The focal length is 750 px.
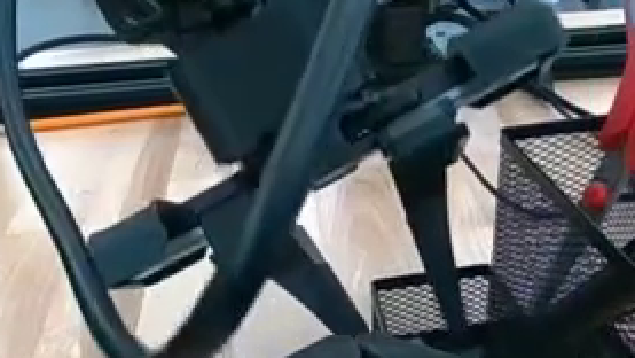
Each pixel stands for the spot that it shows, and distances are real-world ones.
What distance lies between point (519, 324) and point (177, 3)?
0.562ft

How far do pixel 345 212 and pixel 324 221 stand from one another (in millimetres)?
15

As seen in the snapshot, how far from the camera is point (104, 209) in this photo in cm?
45.5

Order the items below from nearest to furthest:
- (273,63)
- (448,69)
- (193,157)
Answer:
1. (273,63)
2. (448,69)
3. (193,157)

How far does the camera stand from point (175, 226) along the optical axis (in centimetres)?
26.9

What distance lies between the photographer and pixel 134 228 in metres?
0.265

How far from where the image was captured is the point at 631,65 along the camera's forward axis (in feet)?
0.912

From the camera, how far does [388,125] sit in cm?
26.2

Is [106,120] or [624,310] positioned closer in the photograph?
[624,310]

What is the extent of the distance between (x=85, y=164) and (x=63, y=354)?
207mm

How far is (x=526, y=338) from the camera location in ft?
0.913

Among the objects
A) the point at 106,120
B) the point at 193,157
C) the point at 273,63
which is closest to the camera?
the point at 273,63

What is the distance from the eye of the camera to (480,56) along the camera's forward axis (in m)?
0.254

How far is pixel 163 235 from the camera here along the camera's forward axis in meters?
0.264

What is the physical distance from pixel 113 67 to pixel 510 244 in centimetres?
44.8

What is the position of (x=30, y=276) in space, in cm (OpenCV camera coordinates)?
(-15.6, 5.3, 39.3)

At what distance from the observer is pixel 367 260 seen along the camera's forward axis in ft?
1.293

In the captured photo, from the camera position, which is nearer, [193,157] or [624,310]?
[624,310]

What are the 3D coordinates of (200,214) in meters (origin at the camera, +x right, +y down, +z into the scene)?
(-0.043, 0.013, 0.270)

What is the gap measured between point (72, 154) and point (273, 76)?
0.344 metres

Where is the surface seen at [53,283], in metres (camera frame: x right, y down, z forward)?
(-0.141, 0.056, 0.387)

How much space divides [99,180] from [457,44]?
0.309m
